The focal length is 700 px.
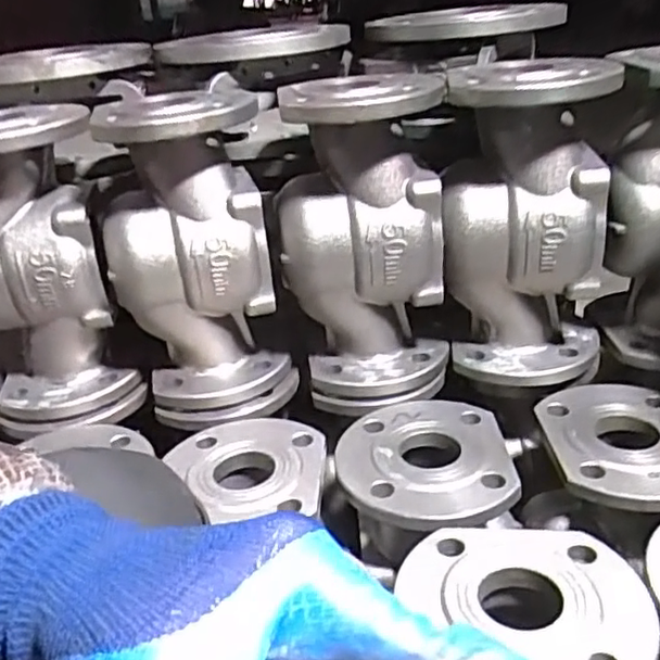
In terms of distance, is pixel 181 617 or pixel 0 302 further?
pixel 0 302

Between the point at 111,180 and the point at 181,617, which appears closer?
the point at 181,617

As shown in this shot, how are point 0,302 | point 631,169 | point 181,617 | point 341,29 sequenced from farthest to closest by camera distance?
point 341,29, point 0,302, point 631,169, point 181,617

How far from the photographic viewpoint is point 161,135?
0.553 metres

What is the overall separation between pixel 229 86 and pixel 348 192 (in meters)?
0.188

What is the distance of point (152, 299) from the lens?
651 mm

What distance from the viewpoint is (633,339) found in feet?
2.199

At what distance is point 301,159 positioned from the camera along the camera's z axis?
0.729 meters

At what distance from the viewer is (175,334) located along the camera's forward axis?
678 millimetres

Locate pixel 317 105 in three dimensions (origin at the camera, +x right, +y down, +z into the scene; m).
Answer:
(-0.010, -0.177, 0.554)

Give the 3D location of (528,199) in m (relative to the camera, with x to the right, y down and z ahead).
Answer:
(0.165, -0.109, 0.584)

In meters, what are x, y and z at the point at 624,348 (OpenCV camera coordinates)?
(0.280, 0.018, 0.667)

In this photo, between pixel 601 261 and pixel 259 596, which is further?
pixel 601 261

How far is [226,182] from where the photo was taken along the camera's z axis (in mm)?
625

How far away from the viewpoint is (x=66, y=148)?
72.7cm

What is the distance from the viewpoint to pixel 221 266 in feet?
2.061

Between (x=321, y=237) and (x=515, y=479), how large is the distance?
259 mm

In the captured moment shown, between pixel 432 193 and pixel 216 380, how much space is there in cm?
27.8

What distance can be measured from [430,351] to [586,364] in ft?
0.483

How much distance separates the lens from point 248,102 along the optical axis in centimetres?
62.1

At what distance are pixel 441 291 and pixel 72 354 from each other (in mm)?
370

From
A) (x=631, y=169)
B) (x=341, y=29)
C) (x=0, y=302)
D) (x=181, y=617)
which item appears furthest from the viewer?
(x=341, y=29)

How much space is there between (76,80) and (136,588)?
0.619 meters
